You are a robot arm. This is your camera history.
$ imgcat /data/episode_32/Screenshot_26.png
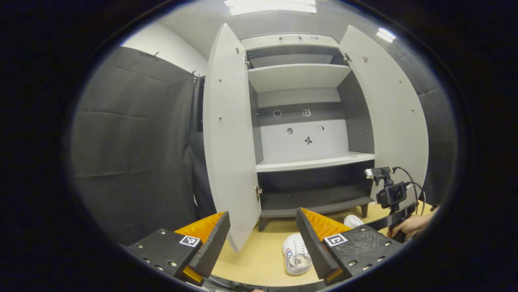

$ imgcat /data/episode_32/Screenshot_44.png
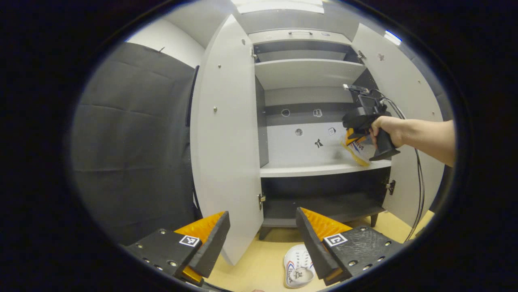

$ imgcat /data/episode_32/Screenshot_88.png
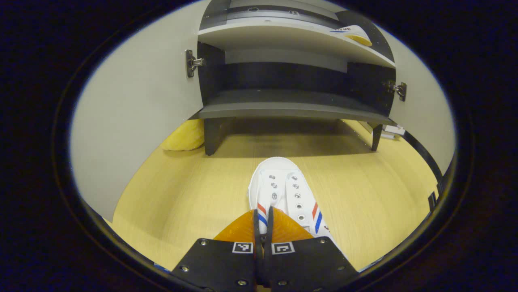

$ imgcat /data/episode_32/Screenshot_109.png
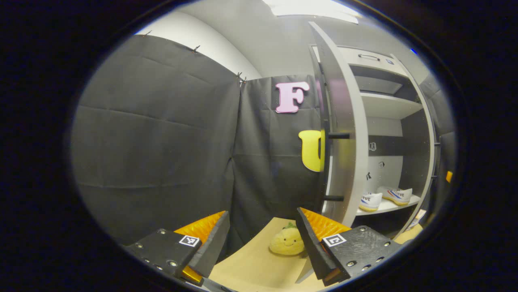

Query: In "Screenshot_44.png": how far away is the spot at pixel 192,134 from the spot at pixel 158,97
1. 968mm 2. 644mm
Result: 1.
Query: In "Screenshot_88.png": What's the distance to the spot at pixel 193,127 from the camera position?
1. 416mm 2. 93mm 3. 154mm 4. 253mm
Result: 4.
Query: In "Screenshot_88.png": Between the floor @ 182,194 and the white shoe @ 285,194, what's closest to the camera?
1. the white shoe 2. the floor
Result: 1.
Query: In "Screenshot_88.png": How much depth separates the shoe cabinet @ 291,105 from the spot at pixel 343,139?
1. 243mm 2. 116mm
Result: 2.
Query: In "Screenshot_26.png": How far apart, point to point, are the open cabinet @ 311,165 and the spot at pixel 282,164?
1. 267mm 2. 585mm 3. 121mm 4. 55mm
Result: 3.
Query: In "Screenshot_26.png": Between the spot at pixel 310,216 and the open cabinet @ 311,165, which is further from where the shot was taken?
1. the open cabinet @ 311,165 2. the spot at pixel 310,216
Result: 1.
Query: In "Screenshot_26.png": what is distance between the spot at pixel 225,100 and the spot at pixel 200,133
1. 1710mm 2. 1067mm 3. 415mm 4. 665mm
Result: 4.
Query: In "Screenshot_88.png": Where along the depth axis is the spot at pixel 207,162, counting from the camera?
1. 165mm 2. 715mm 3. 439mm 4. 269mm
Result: 4.
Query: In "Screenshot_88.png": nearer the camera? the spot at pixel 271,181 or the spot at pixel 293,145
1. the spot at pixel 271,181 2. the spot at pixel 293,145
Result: 1.
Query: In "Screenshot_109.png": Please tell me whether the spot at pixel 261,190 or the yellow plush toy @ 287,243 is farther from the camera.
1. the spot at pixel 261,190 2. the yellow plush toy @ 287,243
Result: 1.
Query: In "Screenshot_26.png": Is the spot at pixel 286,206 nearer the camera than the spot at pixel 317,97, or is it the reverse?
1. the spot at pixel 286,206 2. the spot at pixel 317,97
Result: 1.
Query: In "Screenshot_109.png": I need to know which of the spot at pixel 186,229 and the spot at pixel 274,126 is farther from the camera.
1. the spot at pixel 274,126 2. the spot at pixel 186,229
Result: 1.
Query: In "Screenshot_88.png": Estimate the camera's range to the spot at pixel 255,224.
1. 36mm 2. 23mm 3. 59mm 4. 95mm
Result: 4.
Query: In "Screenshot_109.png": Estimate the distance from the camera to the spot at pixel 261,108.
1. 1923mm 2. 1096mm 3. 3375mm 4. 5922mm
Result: 2.
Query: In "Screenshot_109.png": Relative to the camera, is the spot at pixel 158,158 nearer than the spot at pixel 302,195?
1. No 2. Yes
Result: 2.
